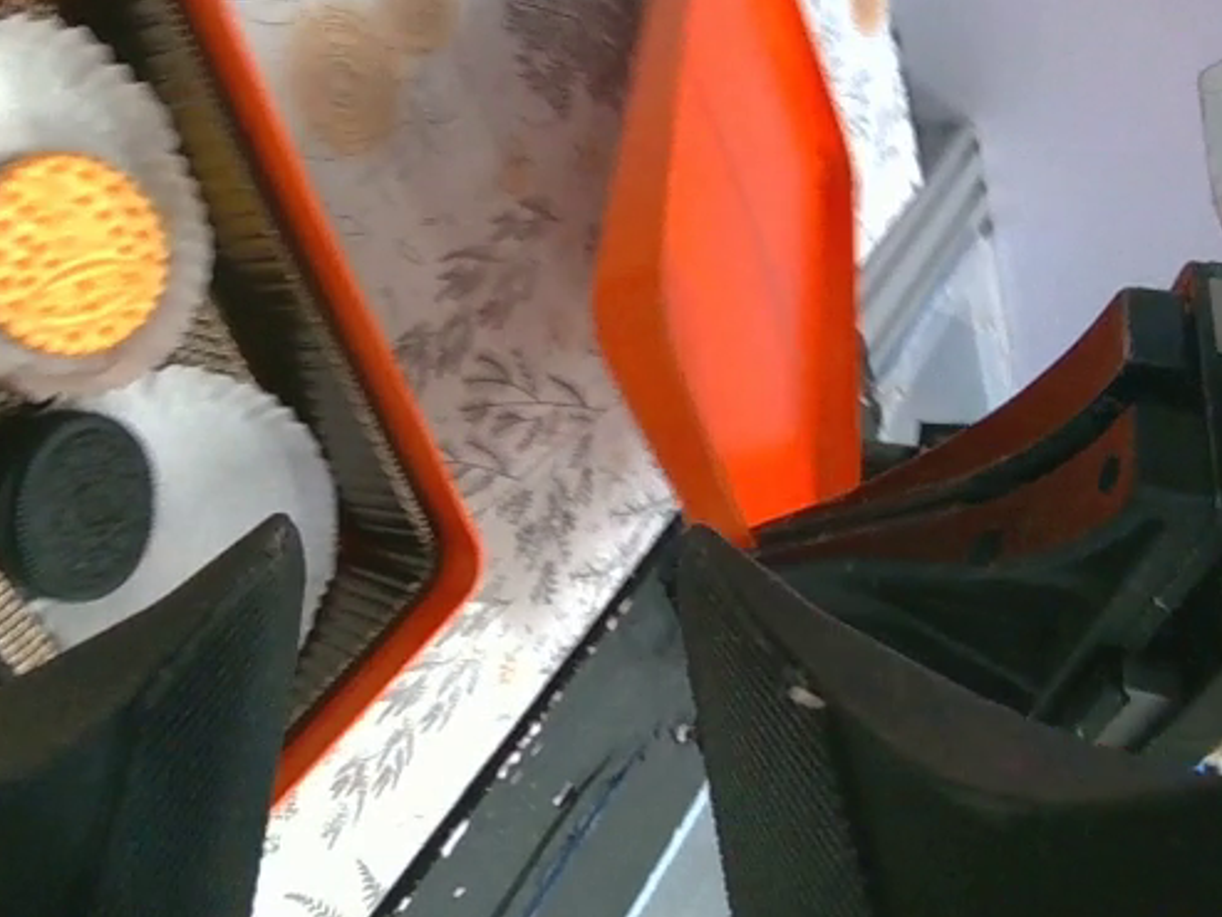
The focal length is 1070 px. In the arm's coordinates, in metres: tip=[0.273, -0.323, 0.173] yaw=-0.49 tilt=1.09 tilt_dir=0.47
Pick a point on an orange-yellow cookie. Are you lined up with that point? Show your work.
Orange-yellow cookie: at (60, 246)
Where the gripper would land, going straight down: (56, 459)
Offset right in the image ≈ 0.005 m
Offset up in the image ≈ 0.049 m
Image right, in the arm's axes = (cos(yaw), sin(yaw)) = (cos(-0.49), sin(-0.49)) = (0.882, -0.471)
Image up, in the arm's axes = (-sin(yaw), cos(yaw)) = (0.471, 0.882)
Move = offset right * image right + offset up * image up = 0.005 * (0.882, -0.471) + 0.049 * (0.471, 0.882) = (0.027, 0.041) m
Target = tip + move = (0.273, -0.323) + (0.027, 0.041) = (0.300, -0.282) m
Length of the move = sqrt(0.027^2 + 0.041^2) = 0.049 m
Lined up (within 0.02 m)? 0.049 >= 0.02, so no
